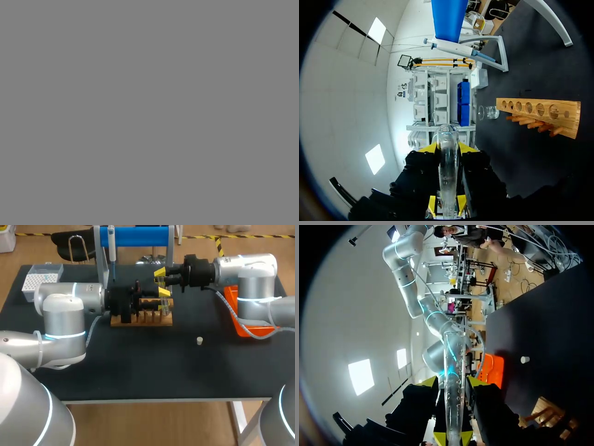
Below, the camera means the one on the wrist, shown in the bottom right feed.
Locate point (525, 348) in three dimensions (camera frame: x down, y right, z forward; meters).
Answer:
(0.026, 0.246, 0.257)

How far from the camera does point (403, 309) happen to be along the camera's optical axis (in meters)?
3.074

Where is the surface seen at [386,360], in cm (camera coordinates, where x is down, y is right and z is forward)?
(51.5, -169.1, 210.8)

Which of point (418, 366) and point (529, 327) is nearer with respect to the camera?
point (529, 327)

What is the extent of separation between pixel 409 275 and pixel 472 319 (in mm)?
4241

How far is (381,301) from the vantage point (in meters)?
1.825

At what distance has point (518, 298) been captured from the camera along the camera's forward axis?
277 mm

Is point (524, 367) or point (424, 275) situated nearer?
point (524, 367)

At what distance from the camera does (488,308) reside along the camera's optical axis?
6.927 ft

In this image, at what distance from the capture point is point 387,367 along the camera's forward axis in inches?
83.18

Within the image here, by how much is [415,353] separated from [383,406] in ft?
8.781

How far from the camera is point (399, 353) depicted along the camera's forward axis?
110.34 inches

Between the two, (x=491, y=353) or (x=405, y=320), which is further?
(x=405, y=320)

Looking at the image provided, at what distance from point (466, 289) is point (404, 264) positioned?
5.142 metres

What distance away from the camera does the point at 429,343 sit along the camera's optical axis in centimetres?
526.0

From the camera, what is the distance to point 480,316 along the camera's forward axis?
3.099 m

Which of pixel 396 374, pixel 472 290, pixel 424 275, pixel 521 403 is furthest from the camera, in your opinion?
pixel 424 275

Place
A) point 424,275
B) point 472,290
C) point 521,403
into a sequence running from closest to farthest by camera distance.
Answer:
point 521,403, point 472,290, point 424,275

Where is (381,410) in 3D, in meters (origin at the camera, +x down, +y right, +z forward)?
(1.678, -1.656, 1.410)

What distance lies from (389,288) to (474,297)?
230.6cm

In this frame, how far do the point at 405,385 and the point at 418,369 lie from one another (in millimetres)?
1385

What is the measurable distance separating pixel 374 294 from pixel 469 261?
2.215 meters

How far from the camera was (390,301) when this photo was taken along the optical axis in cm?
220.3
